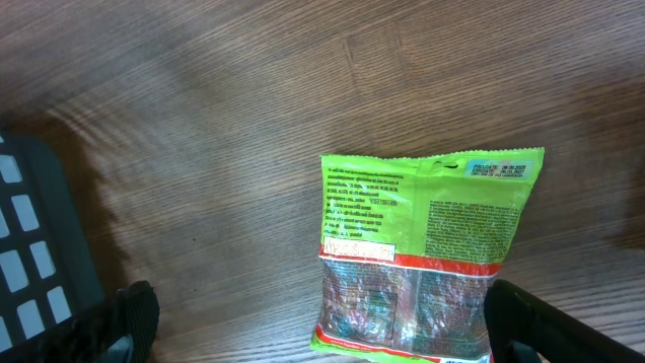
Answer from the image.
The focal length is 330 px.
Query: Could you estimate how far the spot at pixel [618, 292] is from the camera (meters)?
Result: 0.236m
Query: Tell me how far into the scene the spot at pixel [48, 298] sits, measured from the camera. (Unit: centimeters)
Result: 23.5cm
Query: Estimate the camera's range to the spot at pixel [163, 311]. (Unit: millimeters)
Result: 290mm
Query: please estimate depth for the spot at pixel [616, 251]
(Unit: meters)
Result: 0.233m
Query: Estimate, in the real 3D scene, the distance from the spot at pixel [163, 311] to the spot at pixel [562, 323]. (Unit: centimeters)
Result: 30.6cm
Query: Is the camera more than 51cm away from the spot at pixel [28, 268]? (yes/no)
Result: No
